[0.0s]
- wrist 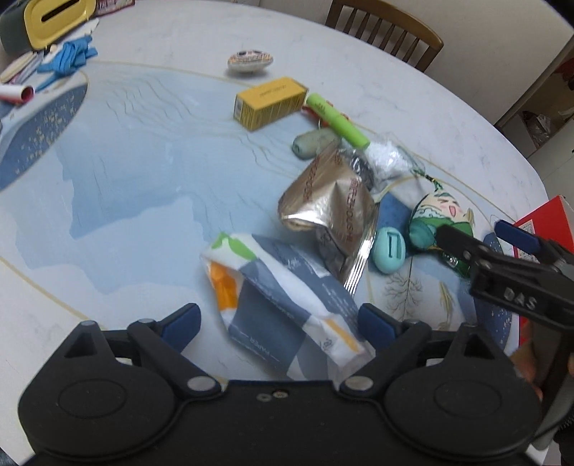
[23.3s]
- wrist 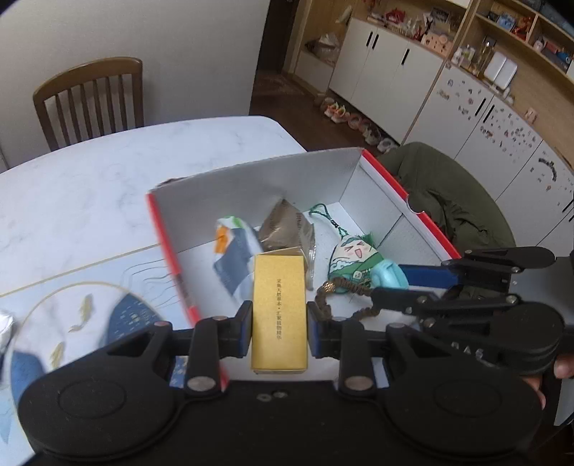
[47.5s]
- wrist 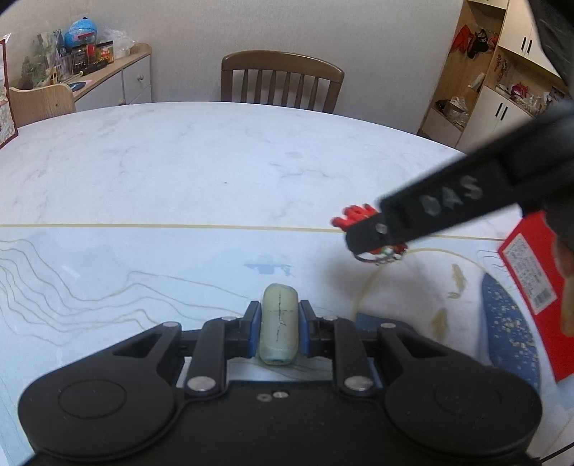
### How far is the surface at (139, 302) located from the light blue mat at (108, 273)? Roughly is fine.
It comes to 4 centimetres.

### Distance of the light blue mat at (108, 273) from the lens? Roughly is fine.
Roughly 17 centimetres from the viewpoint.

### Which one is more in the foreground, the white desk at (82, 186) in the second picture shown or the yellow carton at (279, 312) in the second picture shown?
I'd say the yellow carton.

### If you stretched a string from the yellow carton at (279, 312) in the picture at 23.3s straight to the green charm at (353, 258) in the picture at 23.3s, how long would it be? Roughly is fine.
~19 centimetres

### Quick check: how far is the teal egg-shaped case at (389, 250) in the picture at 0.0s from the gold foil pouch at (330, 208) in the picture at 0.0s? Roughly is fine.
It comes to 7 centimetres.

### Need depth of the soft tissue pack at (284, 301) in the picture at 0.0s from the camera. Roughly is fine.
Maybe 13 centimetres.

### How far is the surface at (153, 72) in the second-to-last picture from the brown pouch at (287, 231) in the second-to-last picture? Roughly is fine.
Straight line: 104 centimetres.

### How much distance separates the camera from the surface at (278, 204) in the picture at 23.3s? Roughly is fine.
About 32 centimetres.

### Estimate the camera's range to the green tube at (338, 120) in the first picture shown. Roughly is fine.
About 24 centimetres.

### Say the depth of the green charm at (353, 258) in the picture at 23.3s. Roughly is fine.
Somewhere near 31 centimetres.

